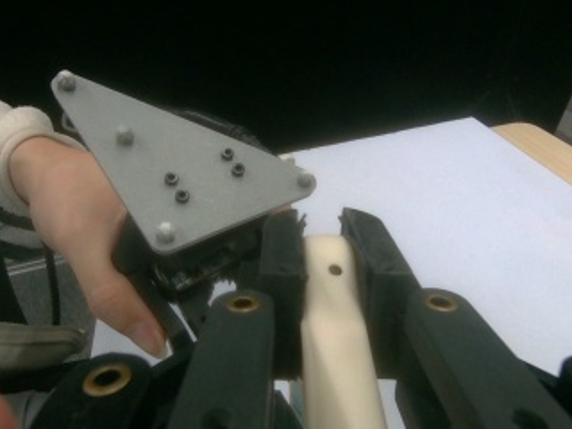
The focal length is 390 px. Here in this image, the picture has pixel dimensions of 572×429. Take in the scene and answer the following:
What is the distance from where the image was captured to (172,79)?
2.529ft

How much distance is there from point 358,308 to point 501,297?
29.2 cm

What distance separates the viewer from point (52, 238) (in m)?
0.170

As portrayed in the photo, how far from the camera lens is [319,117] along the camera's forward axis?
0.967 meters

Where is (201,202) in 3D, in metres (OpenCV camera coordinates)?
(-0.027, -0.004, 0.125)

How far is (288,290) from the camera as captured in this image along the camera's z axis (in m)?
0.075

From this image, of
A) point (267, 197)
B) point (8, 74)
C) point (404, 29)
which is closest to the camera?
point (267, 197)

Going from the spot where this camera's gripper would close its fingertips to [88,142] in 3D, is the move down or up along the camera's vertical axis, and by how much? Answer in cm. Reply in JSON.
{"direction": "up", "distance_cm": 2.9}

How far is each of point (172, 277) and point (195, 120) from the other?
66 mm

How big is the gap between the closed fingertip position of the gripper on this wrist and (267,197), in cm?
2.8

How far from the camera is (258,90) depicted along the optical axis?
854 mm

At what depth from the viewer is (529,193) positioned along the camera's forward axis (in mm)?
419

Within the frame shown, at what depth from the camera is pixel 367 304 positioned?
0.080m

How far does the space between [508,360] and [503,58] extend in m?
1.452

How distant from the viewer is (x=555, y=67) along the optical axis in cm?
118.6

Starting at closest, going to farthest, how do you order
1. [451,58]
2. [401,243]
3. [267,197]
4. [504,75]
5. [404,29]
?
[267,197]
[401,243]
[404,29]
[451,58]
[504,75]

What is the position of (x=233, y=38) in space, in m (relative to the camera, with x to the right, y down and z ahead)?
(-0.105, -0.352, 0.773)

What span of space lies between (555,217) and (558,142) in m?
0.200

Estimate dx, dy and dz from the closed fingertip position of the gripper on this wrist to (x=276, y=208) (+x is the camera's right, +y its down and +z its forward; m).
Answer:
(-0.012, -0.009, 0.020)

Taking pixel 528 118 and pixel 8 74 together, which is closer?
pixel 8 74

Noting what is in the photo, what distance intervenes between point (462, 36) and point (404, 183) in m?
0.868

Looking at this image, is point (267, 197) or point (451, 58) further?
point (451, 58)

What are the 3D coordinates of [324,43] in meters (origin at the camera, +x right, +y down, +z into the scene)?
(0.086, -0.384, 0.870)

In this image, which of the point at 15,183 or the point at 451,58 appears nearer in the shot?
the point at 15,183

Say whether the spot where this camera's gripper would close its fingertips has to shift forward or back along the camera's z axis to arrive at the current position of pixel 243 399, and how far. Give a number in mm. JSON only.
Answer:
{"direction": "back", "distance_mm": 63}

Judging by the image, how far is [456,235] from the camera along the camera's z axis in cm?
37.7

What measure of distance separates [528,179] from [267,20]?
585mm
